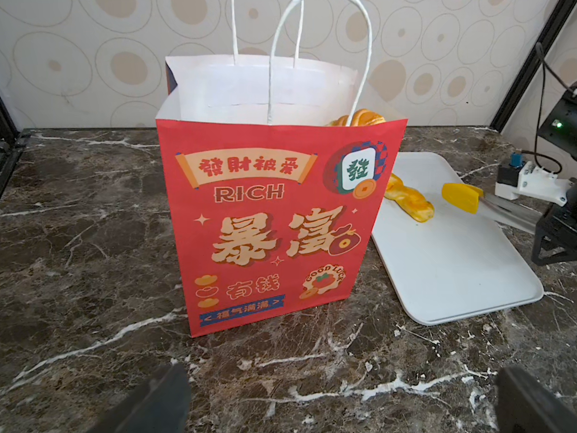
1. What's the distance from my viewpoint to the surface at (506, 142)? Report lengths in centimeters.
From where the picture was taken, the surface at (506, 142) is about 83.7 cm away.
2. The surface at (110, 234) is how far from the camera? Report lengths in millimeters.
Looking through the camera, the surface at (110, 234) is about 508 mm away.
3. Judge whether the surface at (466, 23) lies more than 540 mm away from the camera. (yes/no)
Yes.
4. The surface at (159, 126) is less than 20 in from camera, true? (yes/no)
Yes.
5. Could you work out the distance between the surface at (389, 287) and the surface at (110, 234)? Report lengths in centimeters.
Going straight from the surface at (389, 287) to the surface at (110, 234) covers 41.1 cm.
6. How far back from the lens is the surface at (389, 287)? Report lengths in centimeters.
The z-distance from the camera to the surface at (389, 287) is 48.0 cm.
